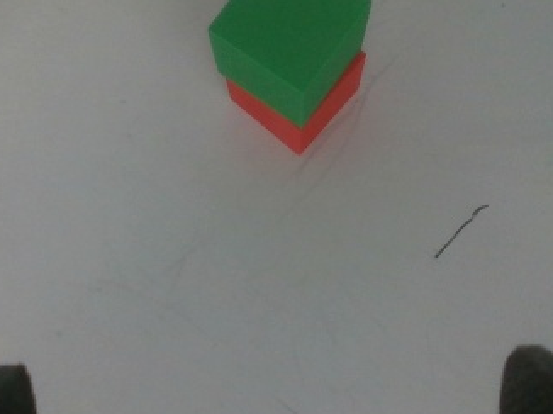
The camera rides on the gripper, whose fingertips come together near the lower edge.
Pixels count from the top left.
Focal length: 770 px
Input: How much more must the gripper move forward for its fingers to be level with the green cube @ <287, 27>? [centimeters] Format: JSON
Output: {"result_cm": 21.8}
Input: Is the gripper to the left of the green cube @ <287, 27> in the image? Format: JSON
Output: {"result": true}
